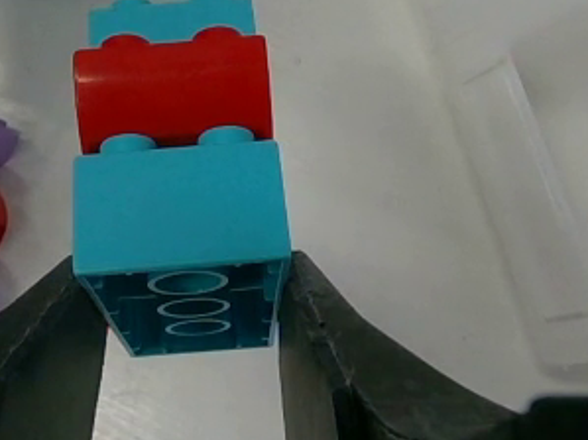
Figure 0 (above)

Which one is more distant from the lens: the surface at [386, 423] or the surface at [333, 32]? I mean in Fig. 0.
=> surface at [333, 32]
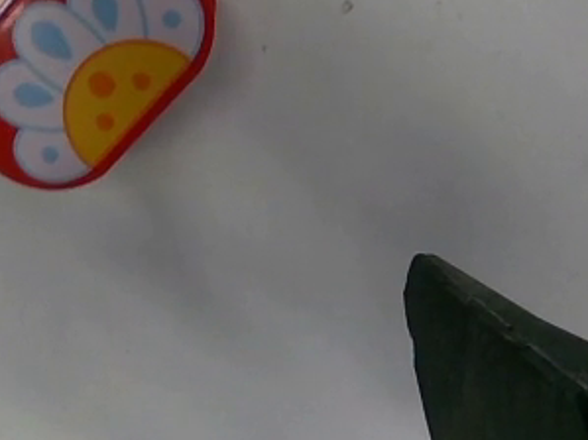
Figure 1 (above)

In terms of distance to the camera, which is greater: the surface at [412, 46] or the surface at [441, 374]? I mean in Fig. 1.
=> surface at [412, 46]
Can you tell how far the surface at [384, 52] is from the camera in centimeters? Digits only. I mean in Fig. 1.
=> 19.4
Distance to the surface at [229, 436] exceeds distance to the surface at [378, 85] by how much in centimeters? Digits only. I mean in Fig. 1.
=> 4.1
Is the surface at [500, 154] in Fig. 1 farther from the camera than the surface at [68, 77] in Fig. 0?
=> No.
